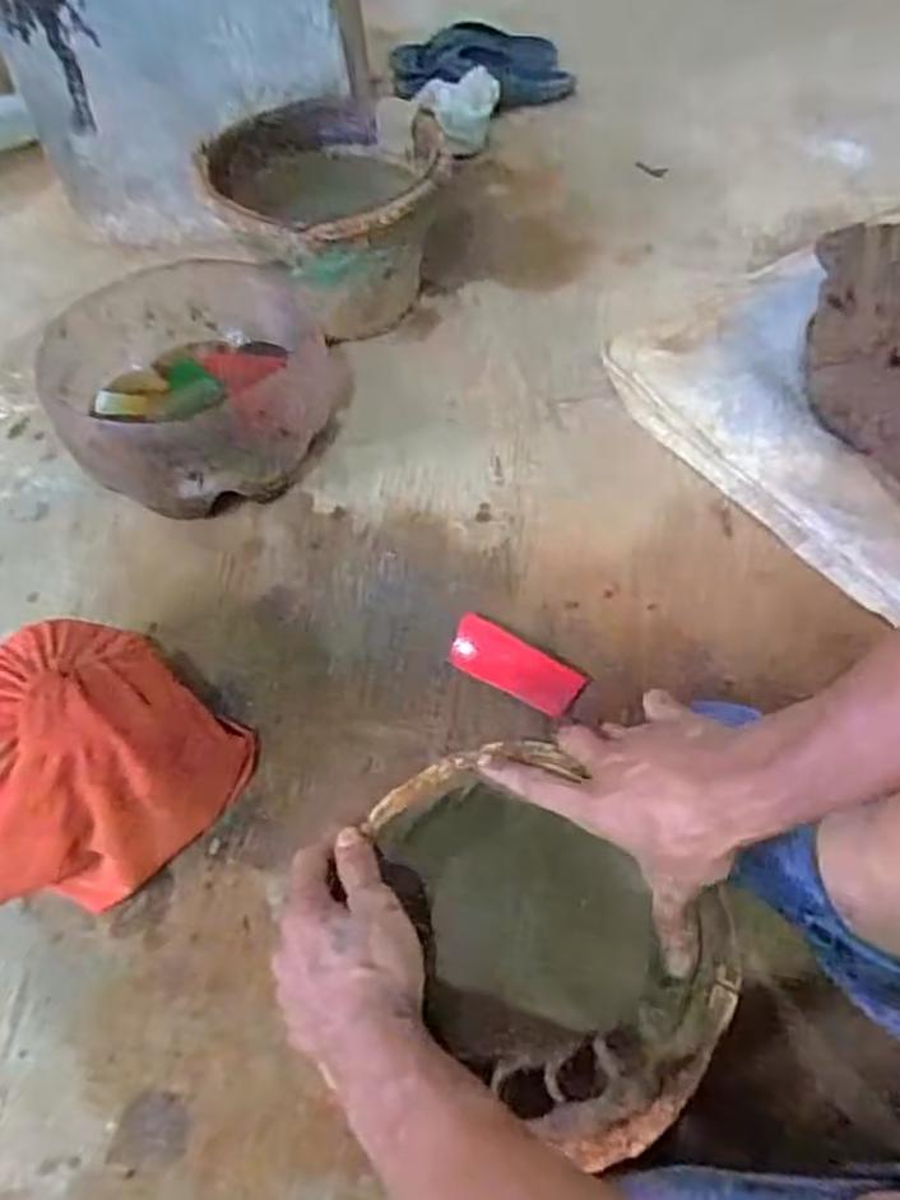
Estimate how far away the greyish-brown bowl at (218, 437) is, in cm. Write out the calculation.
Edges: (35, 389), (351, 389)
True size: about 29.6 cm
Size in the image = 351 - 35 = 316 px
Focal length: about 830 px
Depth = focal length * true size / size in the image = 830 * 29.6 / 316 = 77.7 cm
